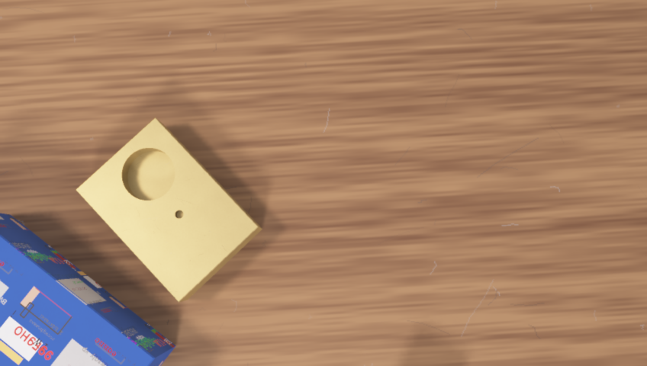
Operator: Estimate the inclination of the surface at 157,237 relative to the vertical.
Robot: 90 deg
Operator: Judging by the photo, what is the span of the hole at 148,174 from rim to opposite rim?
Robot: 4 cm
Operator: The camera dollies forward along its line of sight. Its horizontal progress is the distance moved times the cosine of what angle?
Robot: 83 deg
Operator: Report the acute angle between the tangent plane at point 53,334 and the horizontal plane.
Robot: 0 deg
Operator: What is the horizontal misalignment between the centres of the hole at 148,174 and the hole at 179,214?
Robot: 4 cm
